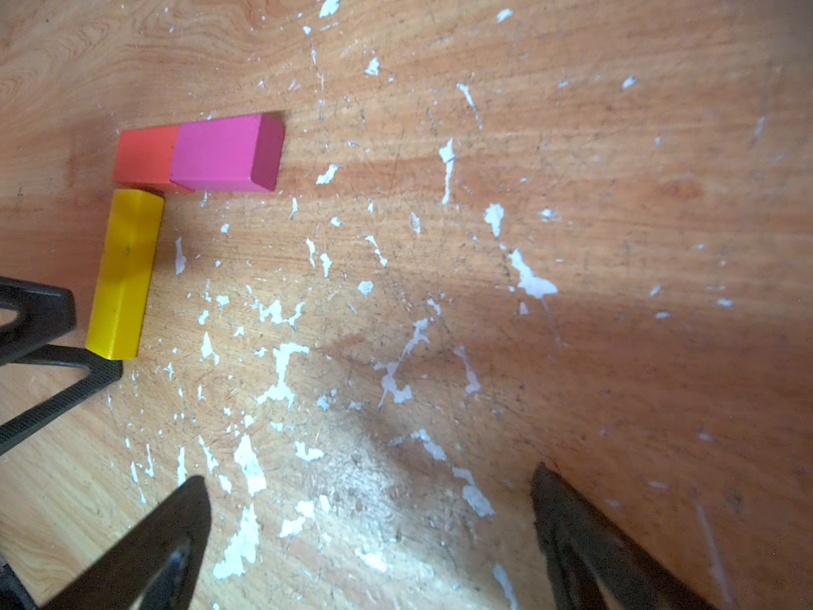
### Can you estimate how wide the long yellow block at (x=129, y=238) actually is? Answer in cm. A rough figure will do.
Approximately 3 centimetres

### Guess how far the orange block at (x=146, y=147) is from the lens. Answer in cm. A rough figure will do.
Approximately 19 centimetres

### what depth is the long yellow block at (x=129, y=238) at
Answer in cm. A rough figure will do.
Approximately 20 centimetres

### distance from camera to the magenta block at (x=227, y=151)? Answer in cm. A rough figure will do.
Approximately 16 centimetres

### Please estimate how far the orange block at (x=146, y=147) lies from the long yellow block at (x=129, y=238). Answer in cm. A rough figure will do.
Approximately 5 centimetres

